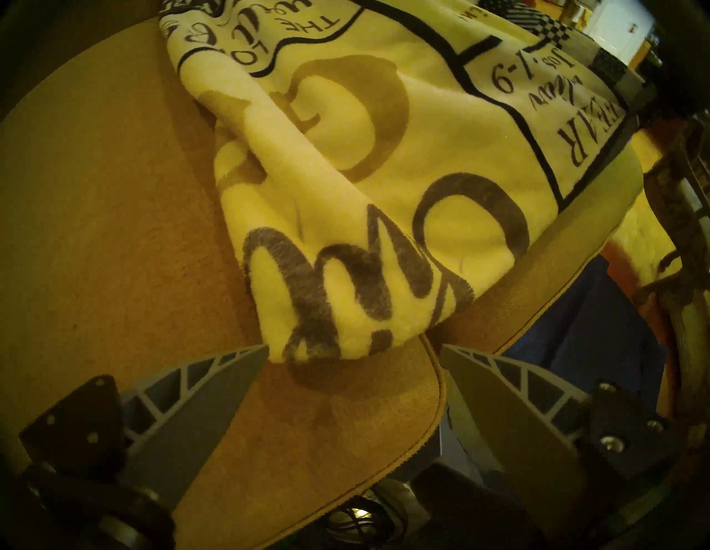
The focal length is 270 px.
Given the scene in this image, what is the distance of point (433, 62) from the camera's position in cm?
19.8

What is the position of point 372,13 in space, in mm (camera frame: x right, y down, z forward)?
(16, -243, 210)

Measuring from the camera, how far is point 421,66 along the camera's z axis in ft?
0.651

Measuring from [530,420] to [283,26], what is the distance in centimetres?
36.0

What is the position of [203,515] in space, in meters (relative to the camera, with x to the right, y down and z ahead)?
(-0.093, 0.147, 0.133)

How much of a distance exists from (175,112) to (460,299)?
0.959 feet

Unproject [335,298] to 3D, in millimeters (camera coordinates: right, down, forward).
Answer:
(-10, 12, 142)

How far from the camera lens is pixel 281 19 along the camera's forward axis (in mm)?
232

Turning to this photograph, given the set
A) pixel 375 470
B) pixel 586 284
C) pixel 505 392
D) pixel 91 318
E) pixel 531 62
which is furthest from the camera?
pixel 586 284

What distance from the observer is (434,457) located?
0.560 m

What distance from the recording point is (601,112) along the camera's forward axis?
255mm

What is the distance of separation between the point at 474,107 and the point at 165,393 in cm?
25.9

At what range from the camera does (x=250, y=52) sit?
240 mm

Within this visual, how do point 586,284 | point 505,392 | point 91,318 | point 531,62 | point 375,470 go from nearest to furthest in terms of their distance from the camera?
point 505,392
point 91,318
point 375,470
point 531,62
point 586,284

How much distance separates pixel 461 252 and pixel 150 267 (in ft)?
0.711

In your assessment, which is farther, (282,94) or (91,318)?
(282,94)

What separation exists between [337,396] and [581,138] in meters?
0.342

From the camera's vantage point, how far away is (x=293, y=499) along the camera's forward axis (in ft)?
0.509

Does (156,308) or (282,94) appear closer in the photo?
(156,308)

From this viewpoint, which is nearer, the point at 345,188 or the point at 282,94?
the point at 345,188

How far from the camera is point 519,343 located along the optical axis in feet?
2.899

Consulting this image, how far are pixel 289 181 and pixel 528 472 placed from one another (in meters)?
0.167

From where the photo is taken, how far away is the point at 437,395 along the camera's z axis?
21.3cm
